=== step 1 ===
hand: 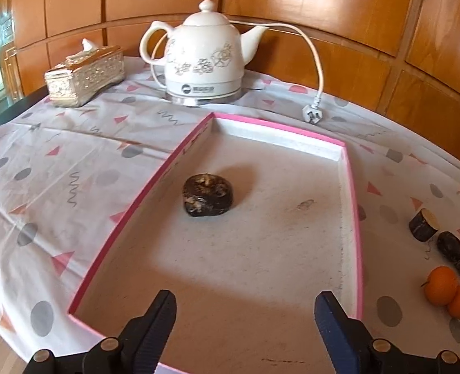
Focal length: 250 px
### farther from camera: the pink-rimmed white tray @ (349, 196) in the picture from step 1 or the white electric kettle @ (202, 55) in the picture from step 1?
The white electric kettle

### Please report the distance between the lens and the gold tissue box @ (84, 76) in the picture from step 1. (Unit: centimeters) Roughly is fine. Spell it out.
Forty-three centimetres

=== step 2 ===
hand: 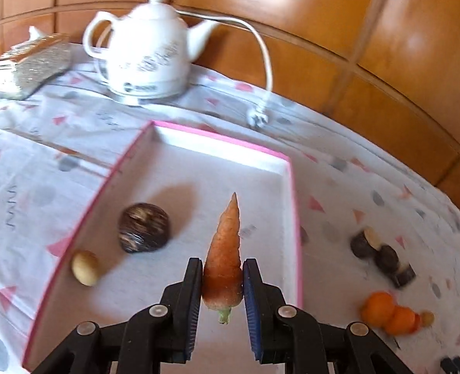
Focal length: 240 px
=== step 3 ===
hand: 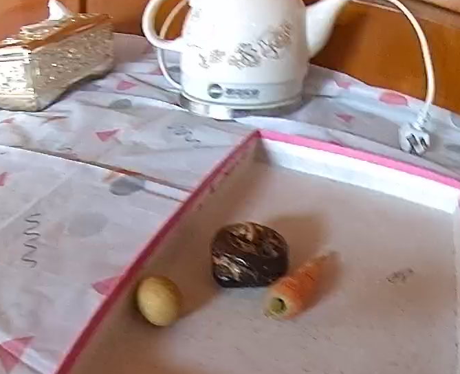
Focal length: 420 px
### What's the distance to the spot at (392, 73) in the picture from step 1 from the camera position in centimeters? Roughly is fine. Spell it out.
Thirty-nine centimetres

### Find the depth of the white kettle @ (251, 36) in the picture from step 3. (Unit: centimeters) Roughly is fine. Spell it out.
Forty-three centimetres

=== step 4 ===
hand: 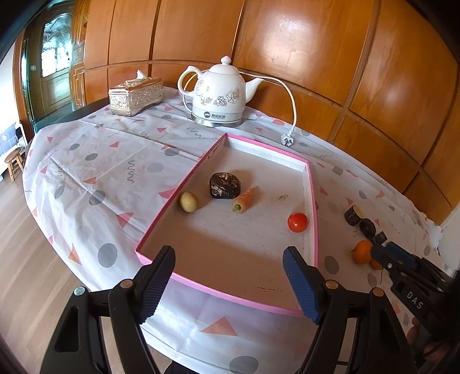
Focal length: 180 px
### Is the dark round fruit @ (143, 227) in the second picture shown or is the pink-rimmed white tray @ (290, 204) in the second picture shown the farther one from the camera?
The pink-rimmed white tray

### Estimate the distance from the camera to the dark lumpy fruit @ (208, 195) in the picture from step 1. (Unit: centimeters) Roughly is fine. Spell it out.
Twenty-two centimetres

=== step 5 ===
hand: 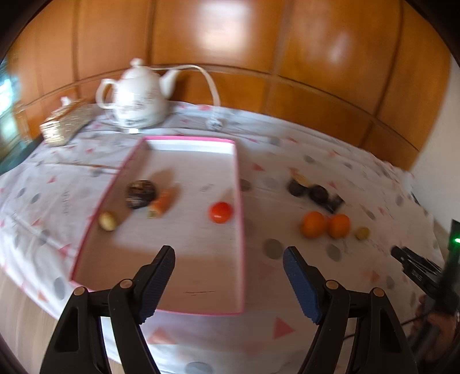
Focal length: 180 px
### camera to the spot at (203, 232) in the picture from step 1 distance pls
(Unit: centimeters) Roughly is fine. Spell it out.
Twenty-one centimetres

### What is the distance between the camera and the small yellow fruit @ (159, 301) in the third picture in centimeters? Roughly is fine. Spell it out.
Twenty centimetres

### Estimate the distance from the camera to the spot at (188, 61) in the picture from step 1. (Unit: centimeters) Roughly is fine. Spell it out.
Thirty-eight centimetres

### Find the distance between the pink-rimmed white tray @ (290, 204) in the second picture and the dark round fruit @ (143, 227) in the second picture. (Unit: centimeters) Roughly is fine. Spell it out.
Fifteen centimetres

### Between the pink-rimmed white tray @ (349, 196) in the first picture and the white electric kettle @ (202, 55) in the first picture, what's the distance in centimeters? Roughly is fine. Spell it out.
Thirty-one centimetres

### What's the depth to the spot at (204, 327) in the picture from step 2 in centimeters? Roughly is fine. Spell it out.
Sixteen centimetres

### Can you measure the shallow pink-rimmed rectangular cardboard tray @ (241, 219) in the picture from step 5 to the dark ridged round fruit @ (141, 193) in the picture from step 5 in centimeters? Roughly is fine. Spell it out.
Fourteen centimetres

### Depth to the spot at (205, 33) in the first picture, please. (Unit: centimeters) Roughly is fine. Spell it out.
Thirty-six centimetres

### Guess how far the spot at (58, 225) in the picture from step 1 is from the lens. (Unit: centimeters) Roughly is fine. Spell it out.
Twenty-one centimetres

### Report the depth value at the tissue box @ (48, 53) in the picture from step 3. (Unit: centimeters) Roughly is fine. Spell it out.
Fifty-one centimetres

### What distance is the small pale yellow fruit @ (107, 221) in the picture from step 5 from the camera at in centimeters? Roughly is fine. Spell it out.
Eighteen centimetres

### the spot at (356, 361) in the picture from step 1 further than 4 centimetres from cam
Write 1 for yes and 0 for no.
1

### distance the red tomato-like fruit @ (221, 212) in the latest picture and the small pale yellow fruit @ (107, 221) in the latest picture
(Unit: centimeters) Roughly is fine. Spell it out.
Fifteen centimetres

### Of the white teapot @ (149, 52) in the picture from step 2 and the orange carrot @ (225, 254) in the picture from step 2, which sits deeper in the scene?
The white teapot

